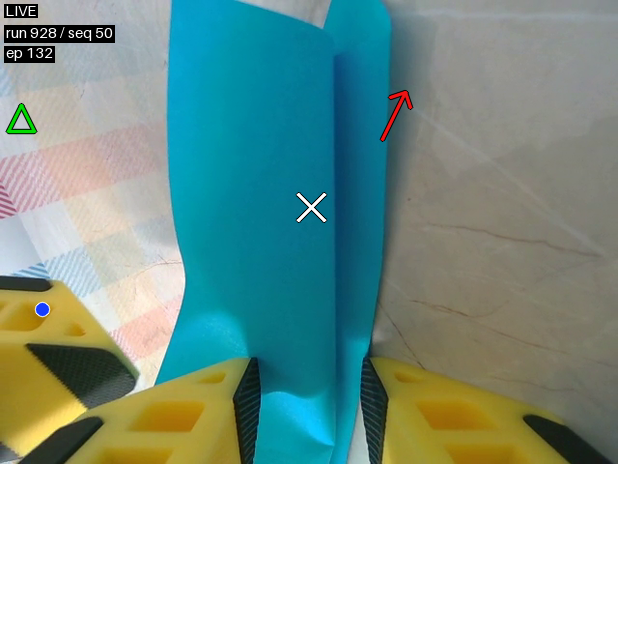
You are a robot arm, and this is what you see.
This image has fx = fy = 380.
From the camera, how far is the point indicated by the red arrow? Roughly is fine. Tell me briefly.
Close to 6 centimeters.

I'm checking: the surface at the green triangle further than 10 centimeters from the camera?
yes

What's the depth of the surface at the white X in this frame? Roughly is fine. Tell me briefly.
7 centimeters, roughly.

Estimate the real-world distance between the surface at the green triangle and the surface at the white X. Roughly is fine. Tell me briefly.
roughly 30 centimeters

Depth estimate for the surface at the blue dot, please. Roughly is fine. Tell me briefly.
Estimated at 11 centimeters.

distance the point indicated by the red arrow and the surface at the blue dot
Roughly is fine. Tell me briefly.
roughly 11 centimeters

